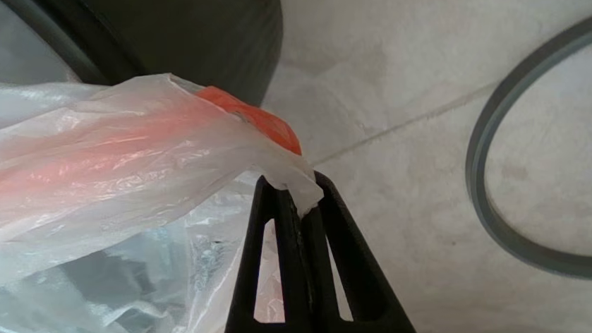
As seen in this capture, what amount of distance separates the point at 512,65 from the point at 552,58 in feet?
0.088

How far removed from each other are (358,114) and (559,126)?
15.9 cm

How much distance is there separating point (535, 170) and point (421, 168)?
96mm

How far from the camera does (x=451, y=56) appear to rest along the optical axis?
0.341 metres

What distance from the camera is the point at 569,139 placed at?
381mm

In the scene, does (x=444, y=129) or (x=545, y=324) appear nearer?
(x=444, y=129)

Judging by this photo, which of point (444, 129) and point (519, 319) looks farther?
point (519, 319)

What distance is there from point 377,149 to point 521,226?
6.44 inches

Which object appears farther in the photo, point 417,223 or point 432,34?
point 417,223

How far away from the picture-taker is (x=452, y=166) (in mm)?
392

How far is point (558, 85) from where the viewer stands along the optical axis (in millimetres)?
357

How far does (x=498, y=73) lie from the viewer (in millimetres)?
346

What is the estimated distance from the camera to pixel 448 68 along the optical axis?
1.137 feet

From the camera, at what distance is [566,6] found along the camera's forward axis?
0.316 metres

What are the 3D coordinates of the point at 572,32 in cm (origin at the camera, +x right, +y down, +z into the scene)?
(18.5, -9.0, 32.5)

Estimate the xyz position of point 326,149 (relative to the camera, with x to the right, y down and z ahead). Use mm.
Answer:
(24, -14, 395)

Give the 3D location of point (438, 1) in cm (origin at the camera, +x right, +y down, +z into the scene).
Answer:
(9.5, -11.1, 32.1)

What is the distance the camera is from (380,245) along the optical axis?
0.449 metres

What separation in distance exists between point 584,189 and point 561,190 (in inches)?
0.70

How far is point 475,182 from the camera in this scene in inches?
15.69

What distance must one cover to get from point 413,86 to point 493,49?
5.9cm
